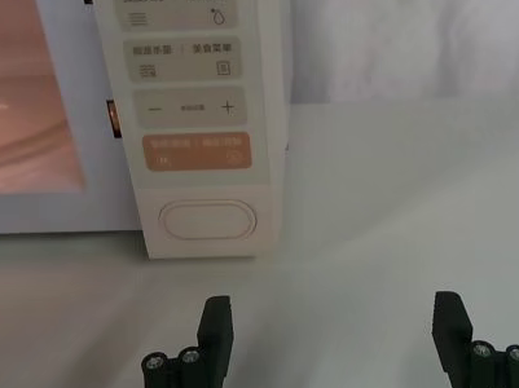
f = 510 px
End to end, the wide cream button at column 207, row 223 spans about 6 cm.
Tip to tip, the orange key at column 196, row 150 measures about 6 cm.
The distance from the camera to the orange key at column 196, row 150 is 28 cm.
